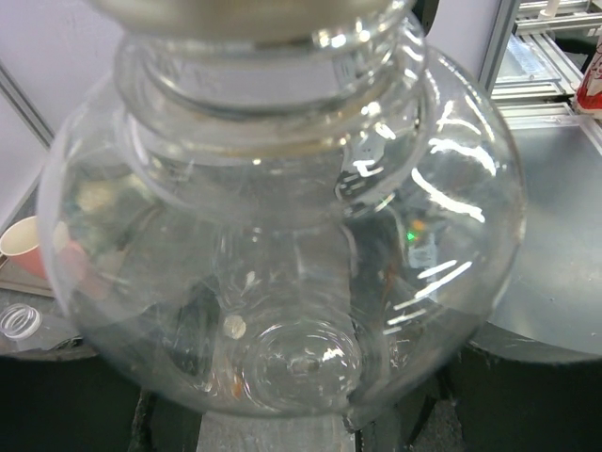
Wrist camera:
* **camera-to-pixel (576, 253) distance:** 58.8 cm
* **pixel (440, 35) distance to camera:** 71.3 cm
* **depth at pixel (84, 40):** 71.9 cm
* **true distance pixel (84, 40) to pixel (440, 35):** 70.0 cm
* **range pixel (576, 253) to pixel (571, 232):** 4.5 cm
